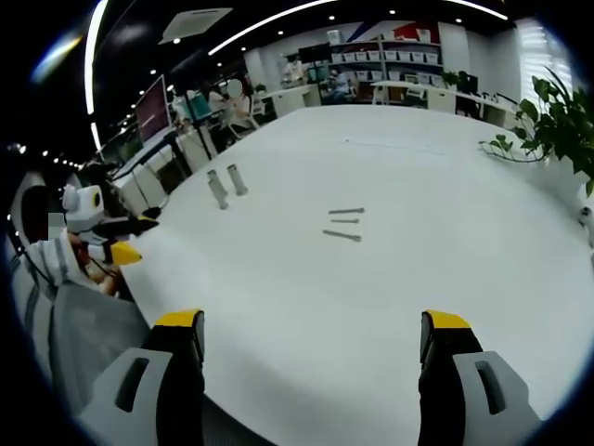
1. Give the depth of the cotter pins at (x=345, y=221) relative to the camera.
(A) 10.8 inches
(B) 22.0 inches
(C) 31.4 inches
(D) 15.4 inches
(A) 10.8 inches
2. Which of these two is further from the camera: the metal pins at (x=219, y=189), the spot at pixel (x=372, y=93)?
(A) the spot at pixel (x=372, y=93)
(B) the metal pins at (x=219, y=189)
(A) the spot at pixel (x=372, y=93)
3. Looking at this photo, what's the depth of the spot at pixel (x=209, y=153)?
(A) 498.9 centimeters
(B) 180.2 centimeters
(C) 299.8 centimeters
(B) 180.2 centimeters
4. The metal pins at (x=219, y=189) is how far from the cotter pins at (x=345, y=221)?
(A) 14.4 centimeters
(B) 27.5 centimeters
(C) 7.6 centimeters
(B) 27.5 centimeters
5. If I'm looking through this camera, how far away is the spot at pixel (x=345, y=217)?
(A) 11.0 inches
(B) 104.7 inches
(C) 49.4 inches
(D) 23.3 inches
(A) 11.0 inches
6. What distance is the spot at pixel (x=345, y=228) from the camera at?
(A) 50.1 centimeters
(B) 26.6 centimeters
(B) 26.6 centimeters
